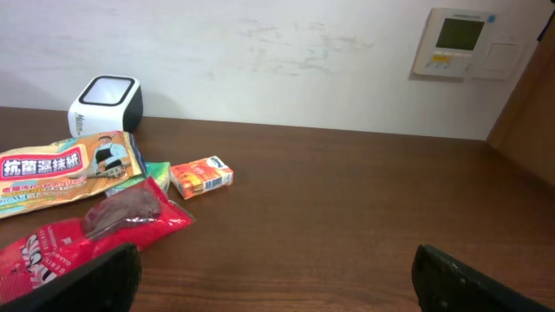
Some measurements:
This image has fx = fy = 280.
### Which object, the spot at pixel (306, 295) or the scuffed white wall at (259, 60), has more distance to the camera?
the scuffed white wall at (259, 60)

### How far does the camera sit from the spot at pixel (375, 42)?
22.8 inches

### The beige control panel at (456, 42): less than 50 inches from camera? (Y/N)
Y

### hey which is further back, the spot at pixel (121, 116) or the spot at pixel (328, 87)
the spot at pixel (328, 87)

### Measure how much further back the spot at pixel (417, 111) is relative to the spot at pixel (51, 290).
23.5 inches

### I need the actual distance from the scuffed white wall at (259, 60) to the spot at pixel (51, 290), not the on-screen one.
22.2 inches

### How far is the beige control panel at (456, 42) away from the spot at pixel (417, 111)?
6.3 inches

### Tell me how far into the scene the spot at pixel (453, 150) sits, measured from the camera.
24.7 inches

